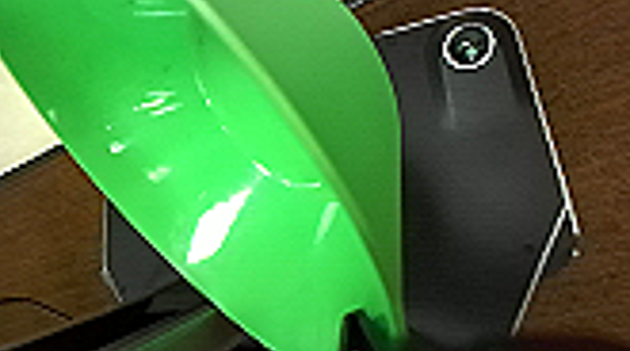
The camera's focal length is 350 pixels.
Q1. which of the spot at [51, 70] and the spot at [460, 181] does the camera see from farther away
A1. the spot at [460, 181]

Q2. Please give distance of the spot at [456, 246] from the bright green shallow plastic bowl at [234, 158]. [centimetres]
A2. 28.1 centimeters

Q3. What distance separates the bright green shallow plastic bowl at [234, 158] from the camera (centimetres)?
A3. 20.4 centimeters

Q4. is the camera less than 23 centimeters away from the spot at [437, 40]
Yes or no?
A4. no

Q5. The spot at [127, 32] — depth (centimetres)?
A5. 16.3 centimeters

